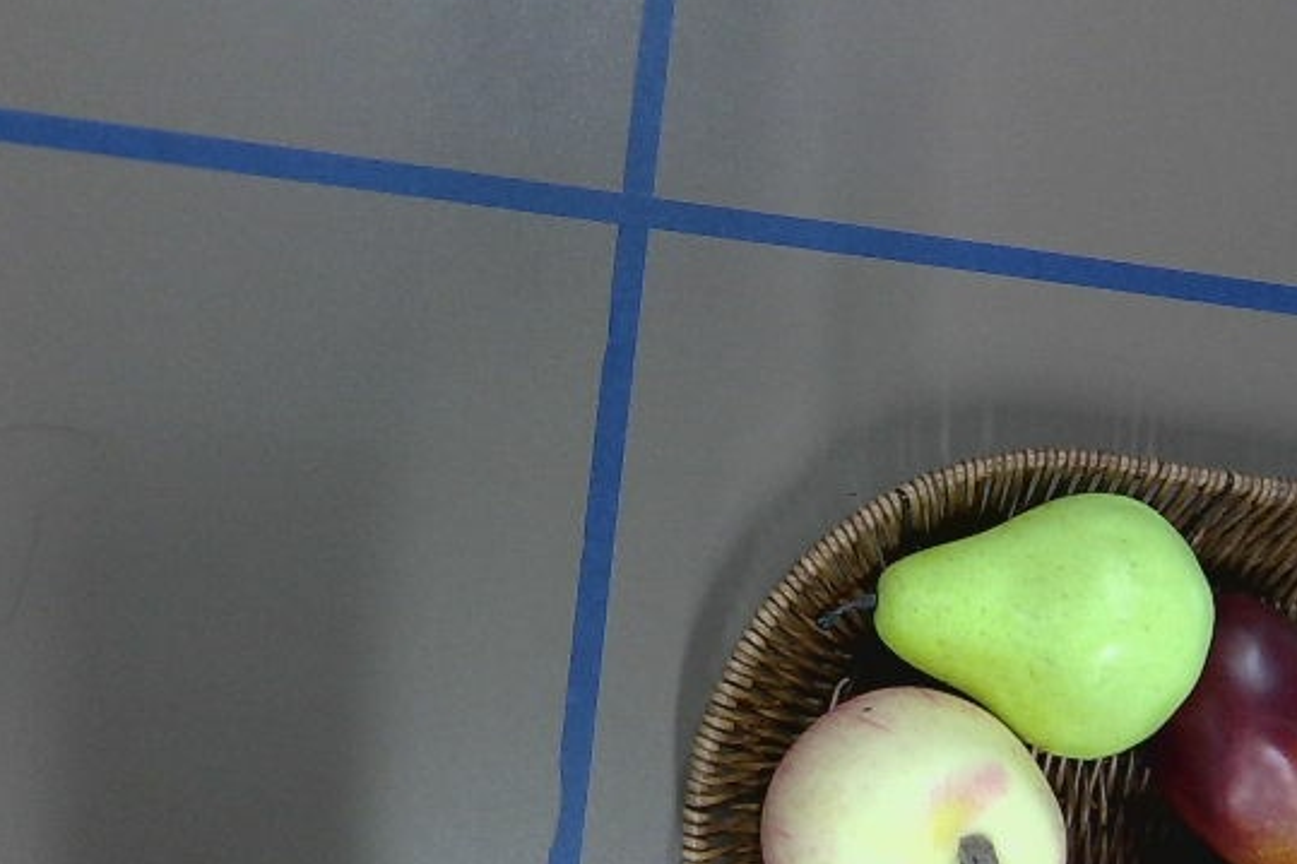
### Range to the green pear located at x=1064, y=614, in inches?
11.9 in.

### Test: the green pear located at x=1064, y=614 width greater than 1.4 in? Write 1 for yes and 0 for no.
1

